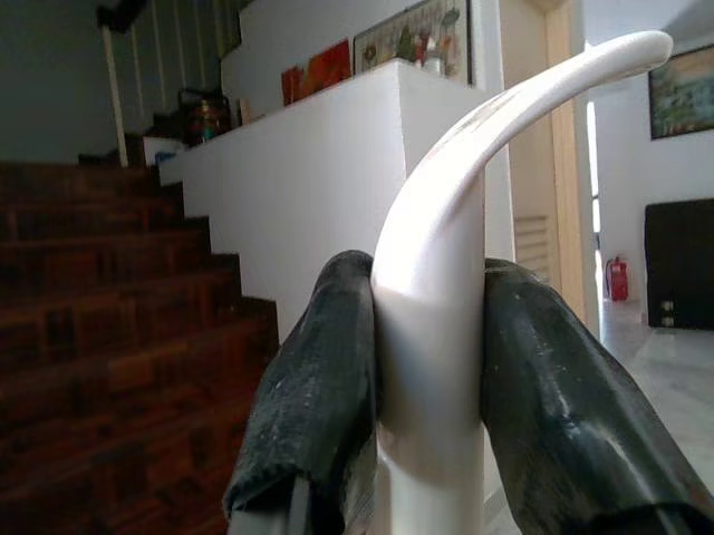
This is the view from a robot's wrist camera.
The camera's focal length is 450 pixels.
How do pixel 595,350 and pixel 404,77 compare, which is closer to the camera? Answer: Pixel 595,350.
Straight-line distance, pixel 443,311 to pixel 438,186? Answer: 0.020 m.
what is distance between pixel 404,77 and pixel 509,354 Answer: 0.982 m.
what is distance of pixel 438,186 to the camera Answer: 0.071 m.
